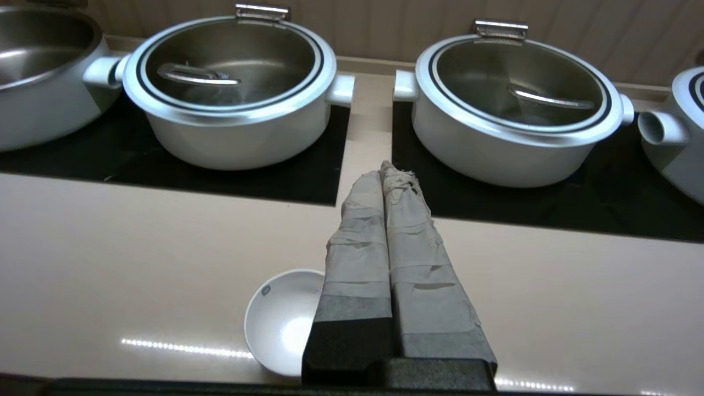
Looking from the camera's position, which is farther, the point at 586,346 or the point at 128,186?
the point at 128,186

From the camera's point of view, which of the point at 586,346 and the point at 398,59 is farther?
the point at 398,59

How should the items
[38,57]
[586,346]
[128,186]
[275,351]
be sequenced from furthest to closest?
[38,57], [128,186], [586,346], [275,351]

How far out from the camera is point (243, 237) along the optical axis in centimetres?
49.7

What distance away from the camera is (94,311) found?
415 millimetres

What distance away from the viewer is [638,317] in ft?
1.510

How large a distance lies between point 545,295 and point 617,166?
1.139ft

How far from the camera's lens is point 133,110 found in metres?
0.655

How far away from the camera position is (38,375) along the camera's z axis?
36.7 cm

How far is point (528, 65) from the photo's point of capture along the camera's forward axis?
0.665 m

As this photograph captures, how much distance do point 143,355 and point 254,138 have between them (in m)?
0.304

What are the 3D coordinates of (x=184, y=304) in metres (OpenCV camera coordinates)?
(-0.208, 0.127, 0.429)

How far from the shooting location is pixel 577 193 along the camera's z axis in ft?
1.953

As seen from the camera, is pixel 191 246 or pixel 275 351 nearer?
pixel 275 351

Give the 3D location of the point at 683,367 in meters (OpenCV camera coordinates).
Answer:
(0.396, 0.201, 0.425)

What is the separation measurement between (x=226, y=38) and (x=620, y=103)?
2.280 ft

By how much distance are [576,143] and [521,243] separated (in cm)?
16.2

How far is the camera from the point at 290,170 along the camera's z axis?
1.916 feet

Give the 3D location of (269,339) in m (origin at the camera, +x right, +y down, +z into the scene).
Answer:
(-0.091, 0.147, 0.374)

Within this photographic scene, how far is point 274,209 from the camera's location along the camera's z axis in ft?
1.741

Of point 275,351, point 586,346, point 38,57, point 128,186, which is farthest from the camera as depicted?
point 38,57

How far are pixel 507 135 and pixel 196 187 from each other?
47.2cm

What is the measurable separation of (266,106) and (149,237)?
24.4 cm
